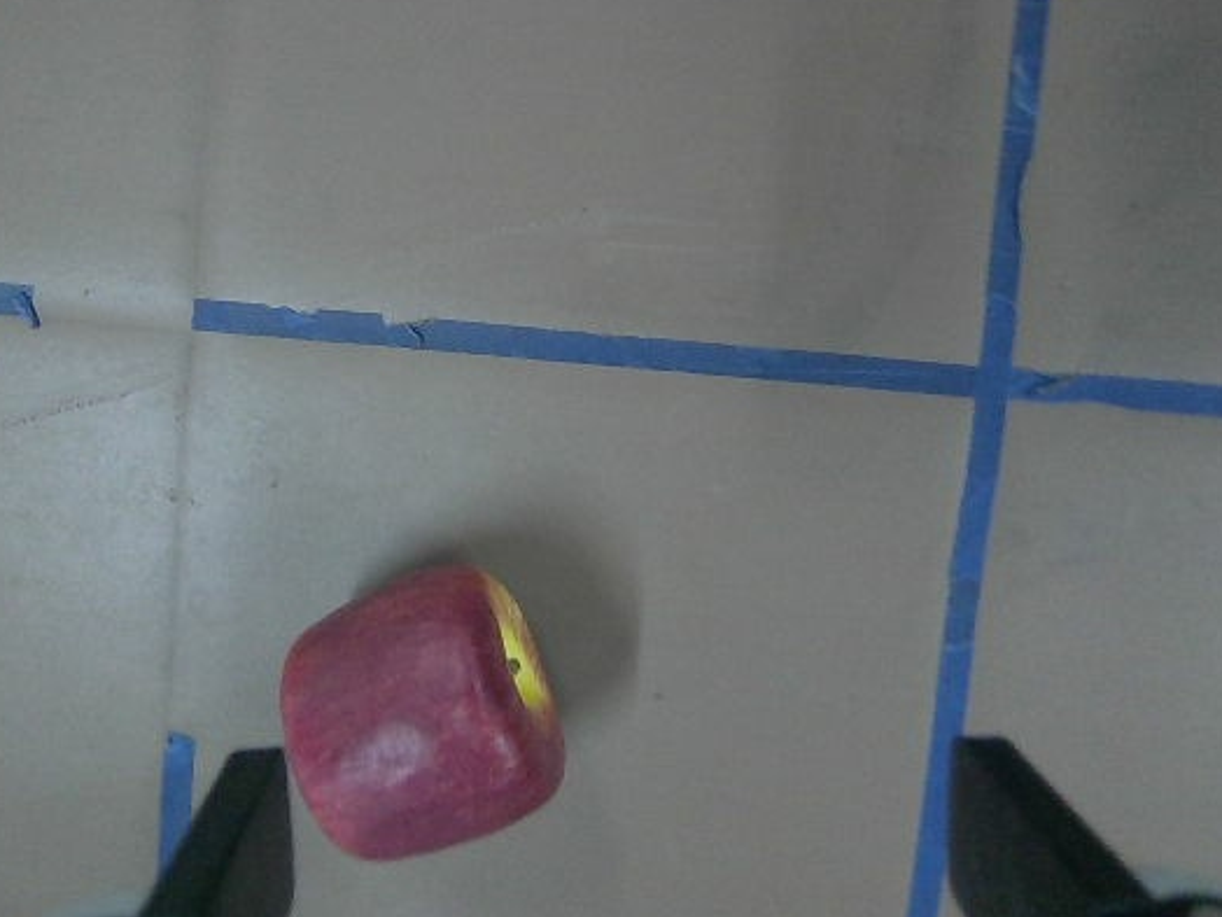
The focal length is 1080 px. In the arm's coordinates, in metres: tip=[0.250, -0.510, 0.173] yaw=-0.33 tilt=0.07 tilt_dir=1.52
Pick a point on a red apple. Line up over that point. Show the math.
Red apple: at (416, 701)
Spot straight below the gripper: (584, 535)
Gap right in the image ≈ -0.045 m
Gap up in the image ≈ -0.031 m
Image right, in the arm's axes = (cos(yaw), sin(yaw)) = (cos(-0.33), sin(-0.33)) = (0.946, -0.324)
Image up, in the arm's axes = (-sin(yaw), cos(yaw)) = (0.324, 0.946)
Move = gap right × image right + gap up × image up = -0.045 × (0.946, -0.324) + (-0.031) × (0.324, 0.946) = (-0.053, -0.015) m
Goal = tip + move = (0.250, -0.510) + (-0.053, -0.015) = (0.197, -0.525) m
Distance to move = √((-0.053)² + (-0.015)²) = 0.055 m
Already lined up (within 0.02 m)? 0.055 ≥ 0.02, so no
